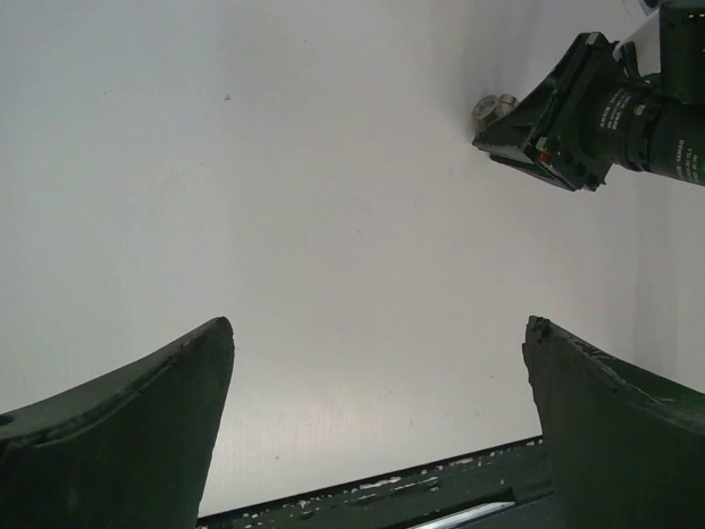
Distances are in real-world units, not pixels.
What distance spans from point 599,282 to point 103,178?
0.486 meters

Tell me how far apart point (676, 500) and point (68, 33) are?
0.354 meters

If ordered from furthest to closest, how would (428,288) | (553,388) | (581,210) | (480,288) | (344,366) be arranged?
(581,210) → (480,288) → (428,288) → (344,366) → (553,388)

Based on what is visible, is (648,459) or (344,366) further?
(344,366)

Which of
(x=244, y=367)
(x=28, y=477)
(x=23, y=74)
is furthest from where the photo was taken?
(x=244, y=367)

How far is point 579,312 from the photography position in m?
0.512

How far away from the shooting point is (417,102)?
0.407m

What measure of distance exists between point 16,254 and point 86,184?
55 millimetres

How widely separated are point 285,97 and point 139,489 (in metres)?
0.309

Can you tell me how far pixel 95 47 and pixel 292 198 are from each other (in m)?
0.149

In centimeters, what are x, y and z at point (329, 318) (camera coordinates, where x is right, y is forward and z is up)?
(-1.7, 37.6, -4.1)

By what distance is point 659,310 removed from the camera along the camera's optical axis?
58.3cm

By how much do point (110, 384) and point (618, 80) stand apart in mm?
371

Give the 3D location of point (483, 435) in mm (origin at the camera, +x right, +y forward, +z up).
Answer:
(124, 453, -162)

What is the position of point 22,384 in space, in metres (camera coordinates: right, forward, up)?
(-0.189, 0.289, -0.069)

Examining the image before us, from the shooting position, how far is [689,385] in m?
0.623

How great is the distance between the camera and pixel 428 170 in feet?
1.360

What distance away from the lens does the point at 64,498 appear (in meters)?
0.073

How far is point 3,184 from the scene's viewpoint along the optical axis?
0.283m

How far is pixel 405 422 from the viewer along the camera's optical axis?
412 millimetres

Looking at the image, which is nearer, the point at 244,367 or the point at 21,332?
the point at 21,332

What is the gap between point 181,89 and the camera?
32.3 centimetres

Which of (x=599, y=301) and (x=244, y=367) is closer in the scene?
(x=244, y=367)
